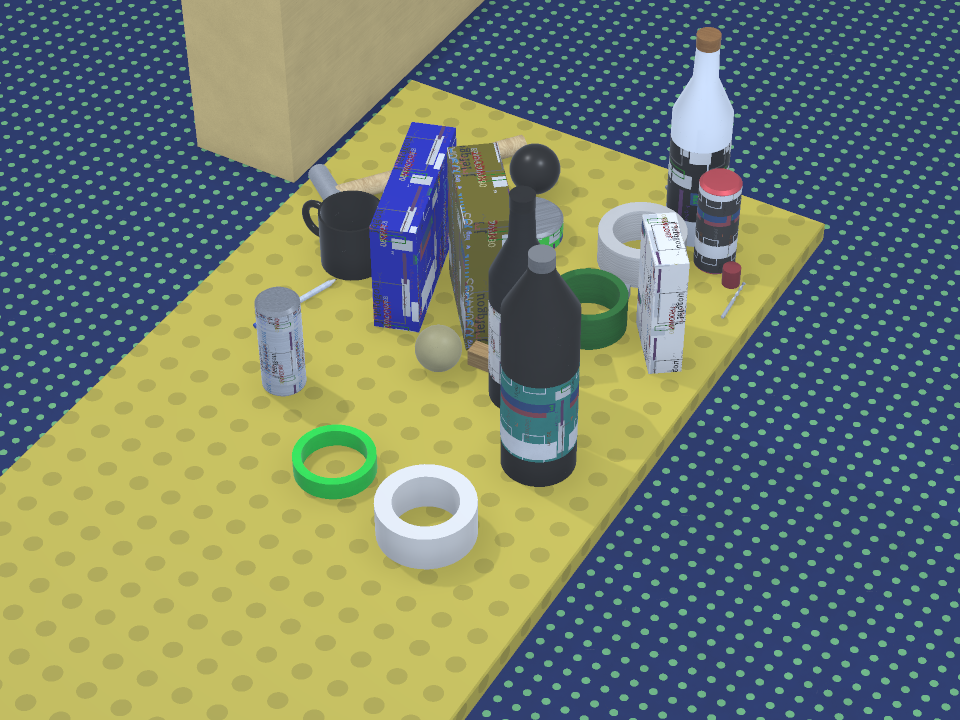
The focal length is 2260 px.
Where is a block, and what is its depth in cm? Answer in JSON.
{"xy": [478, 356], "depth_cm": 270.4}
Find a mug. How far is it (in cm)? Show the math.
Pixel: (344, 232)
Opposite edges: (333, 276), (342, 191)
Apparent span = √((342 − 333)² + (276 − 191)²) = 85 px
Physical span ≈ 10.9 cm
Distance = focal length × physical span / apparent span = 2260 × 10.9 / 85 = 289.8 cm
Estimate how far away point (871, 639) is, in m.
3.217
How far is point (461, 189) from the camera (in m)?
2.653
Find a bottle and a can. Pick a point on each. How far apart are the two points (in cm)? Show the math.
Bottle: at (699, 130), depth ≈ 275.9 cm
Can: at (280, 341), depth ≈ 262.0 cm
Offset across the image ≈ 56.3 cm
Depth offset = 275.9 − 262.0 = 13.9 cm
Distance = √(offset across the image² + depth offset²) = √(56.3² + 13.9²) = 58.0 cm
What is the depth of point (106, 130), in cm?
410.7
